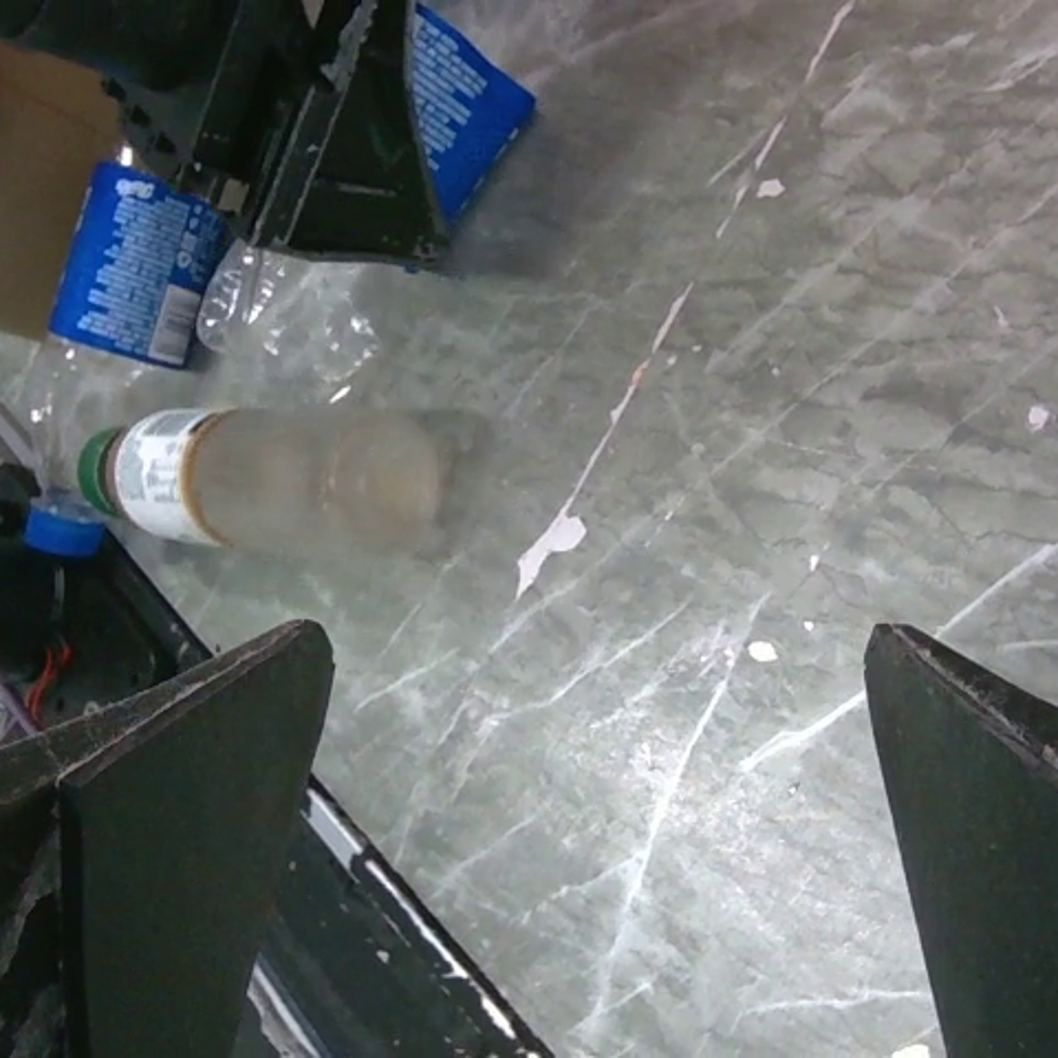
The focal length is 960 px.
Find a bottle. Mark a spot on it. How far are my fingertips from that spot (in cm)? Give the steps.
Where the fingertips would meet: pixel (597, 645), depth ~ 14.9 cm
Bottle: pixel (250, 479), depth ~ 34.6 cm
Forward = object depth - fingertip depth = 34.6 - 14.9 = 19.7 cm
Right of the fingertips ~ -13.4 cm
Down from the fingertips ~ -3.5 cm
Total distance = sqrt(forward**2 + right**2 + down**2) = sqrt(19.7**2 + (-13.4)**2 + (-3.5)**2) = 24.1 cm
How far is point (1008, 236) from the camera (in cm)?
25.4
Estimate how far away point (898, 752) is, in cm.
13.0
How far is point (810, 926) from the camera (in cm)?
24.6
